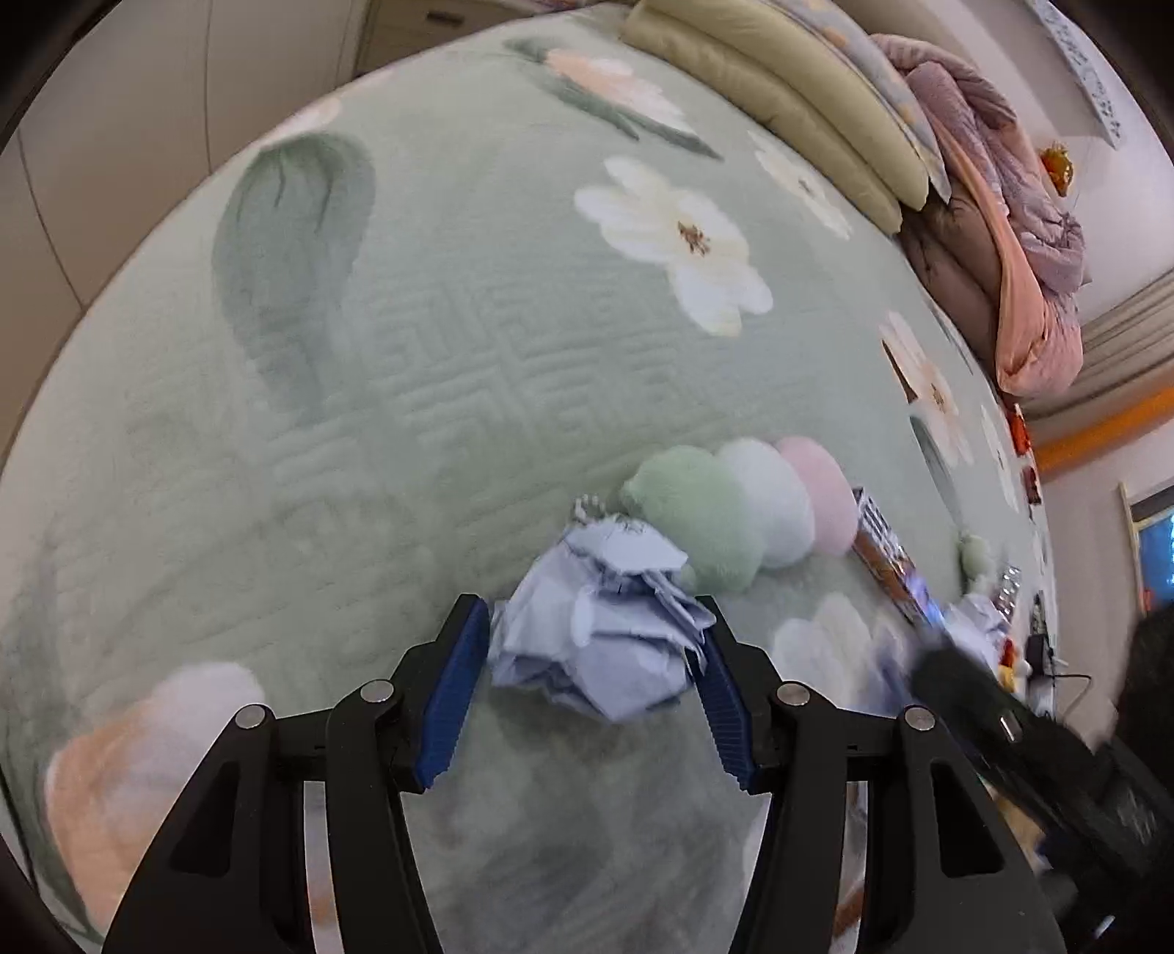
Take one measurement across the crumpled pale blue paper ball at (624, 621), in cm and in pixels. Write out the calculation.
True span ~ 4.4 cm
Edge pixels: (516, 587), (700, 645)
Span in pixels = sqrt((700 - 516)**2 + (645 - 587)**2) = 193 px
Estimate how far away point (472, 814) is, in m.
0.095
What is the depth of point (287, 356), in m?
0.111
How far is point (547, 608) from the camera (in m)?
0.094
